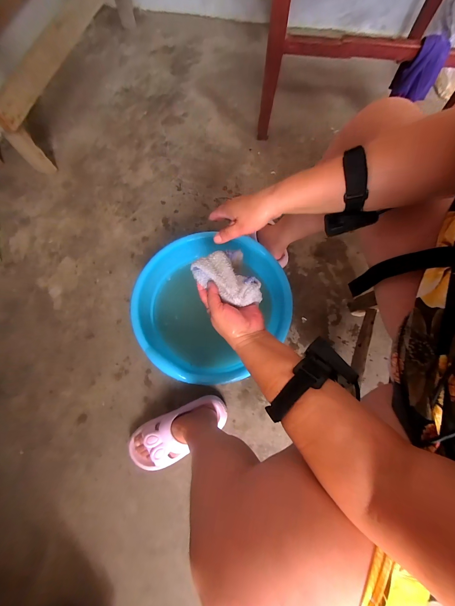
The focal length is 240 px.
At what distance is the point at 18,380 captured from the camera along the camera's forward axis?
707 millimetres

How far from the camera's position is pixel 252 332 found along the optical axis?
0.343 m

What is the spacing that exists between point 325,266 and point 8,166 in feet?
4.456

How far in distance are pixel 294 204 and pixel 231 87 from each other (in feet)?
4.065

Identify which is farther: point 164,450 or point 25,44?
point 25,44

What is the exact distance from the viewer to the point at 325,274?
0.781 metres

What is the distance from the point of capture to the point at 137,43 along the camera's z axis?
128.0cm

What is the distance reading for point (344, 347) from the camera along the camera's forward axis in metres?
0.713

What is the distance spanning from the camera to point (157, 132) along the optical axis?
3.348ft

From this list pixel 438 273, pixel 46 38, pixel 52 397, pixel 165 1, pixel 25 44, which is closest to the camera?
pixel 438 273

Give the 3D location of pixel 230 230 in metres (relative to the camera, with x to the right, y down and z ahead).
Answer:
(0.005, -0.116, 0.379)

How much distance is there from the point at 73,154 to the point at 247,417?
1.205 m

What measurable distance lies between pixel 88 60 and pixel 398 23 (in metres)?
1.586

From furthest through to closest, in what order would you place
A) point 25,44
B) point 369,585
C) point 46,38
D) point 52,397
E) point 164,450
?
point 25,44
point 46,38
point 52,397
point 164,450
point 369,585

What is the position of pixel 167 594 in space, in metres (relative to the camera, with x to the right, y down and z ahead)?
(-0.136, 0.666, 0.541)

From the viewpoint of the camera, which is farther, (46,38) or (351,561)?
(46,38)

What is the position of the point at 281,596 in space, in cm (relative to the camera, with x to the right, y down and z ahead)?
(4.1, 22.1, 17.8)

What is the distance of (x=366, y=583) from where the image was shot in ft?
0.626

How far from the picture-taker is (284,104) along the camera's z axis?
112.7cm

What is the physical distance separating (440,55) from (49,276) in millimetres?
1363

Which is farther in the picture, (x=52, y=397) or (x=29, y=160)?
(x=29, y=160)

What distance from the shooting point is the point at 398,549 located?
0.567ft

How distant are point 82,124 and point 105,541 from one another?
1454mm
